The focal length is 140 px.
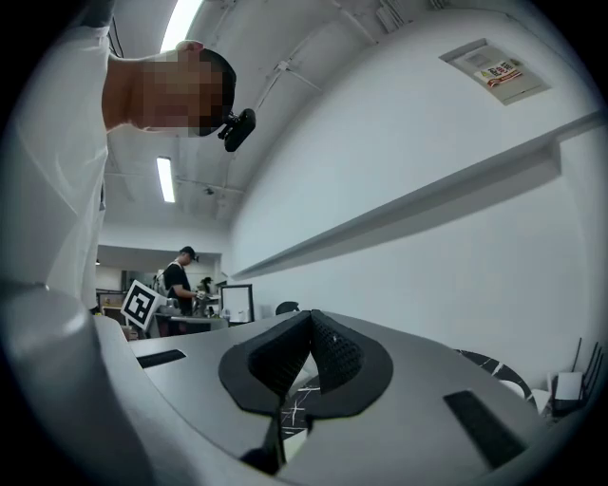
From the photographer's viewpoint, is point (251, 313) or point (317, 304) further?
point (251, 313)

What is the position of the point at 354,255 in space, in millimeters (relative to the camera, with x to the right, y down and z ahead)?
(308, 98, 938)

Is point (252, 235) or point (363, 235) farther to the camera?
point (252, 235)

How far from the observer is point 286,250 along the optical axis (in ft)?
4.45

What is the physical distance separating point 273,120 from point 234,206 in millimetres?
2416

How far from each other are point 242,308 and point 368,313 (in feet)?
4.33

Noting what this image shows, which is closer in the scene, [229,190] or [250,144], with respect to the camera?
[250,144]

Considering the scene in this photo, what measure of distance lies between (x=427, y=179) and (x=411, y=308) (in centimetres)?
63.3

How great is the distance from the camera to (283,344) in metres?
0.07

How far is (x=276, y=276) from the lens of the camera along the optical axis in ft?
5.91

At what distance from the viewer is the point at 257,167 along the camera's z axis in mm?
2275

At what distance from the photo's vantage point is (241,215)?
2.83 metres

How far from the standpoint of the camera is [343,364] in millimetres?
65

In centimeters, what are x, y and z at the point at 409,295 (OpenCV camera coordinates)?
(53.1, 28.8, 64.0)

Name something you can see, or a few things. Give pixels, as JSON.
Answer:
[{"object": "marble table", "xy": [302, 398]}]

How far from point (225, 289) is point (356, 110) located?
2148 mm

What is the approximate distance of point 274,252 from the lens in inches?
60.51

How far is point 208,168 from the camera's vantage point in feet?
7.19
